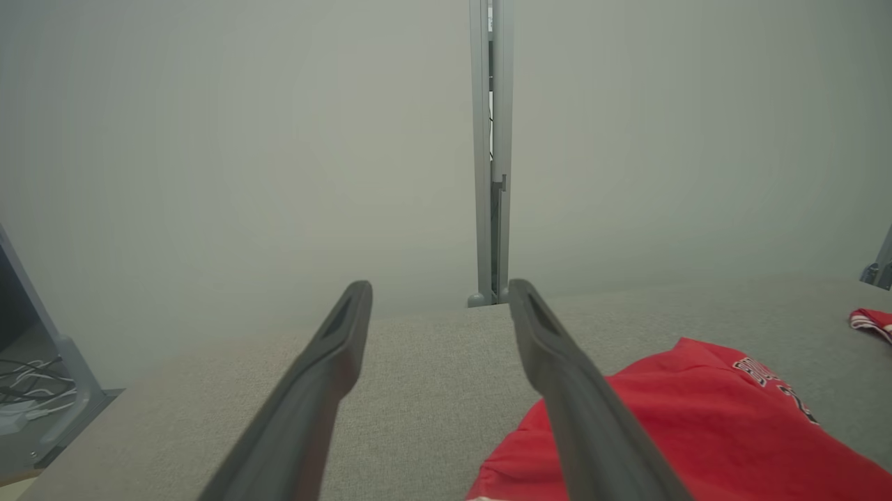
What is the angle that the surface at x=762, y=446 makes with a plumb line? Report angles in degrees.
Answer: 30
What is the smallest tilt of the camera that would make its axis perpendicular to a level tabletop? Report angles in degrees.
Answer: 73
